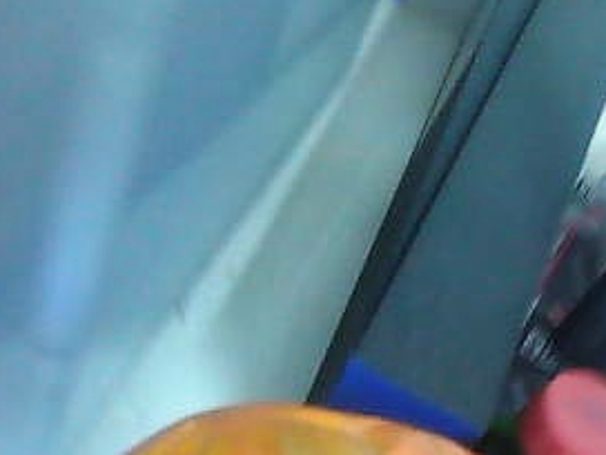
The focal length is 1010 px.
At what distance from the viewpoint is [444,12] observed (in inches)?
20.05

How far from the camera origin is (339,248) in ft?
1.272

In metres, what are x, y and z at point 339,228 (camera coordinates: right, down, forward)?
(0.014, 0.000, 0.395)

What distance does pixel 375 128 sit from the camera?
0.442 metres

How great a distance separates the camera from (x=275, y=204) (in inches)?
15.43

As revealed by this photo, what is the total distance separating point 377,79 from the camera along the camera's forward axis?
46.6cm

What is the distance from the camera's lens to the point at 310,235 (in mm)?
387

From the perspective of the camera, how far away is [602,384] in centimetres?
26.8

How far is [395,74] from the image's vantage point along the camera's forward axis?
0.473 metres

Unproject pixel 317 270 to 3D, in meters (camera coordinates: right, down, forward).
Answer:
(0.005, 0.016, 0.377)

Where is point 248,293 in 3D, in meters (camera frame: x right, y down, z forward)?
(-0.019, 0.023, 0.360)

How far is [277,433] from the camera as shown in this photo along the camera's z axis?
9.7 cm
